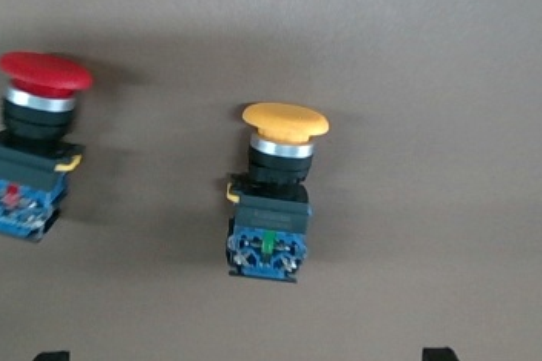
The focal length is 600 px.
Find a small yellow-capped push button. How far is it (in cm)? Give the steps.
Location: (280, 122)
Opposite edges: (247, 123), (327, 123)
Apparent size = 327 − 247 = 80 px
Physical size ≈ 3.6 cm
Depth = focal length × physical size / apparent size = 600 × 3.6 / 80 = 27.0 cm
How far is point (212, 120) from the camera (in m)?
0.287
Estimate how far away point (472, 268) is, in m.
0.313
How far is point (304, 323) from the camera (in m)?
0.312
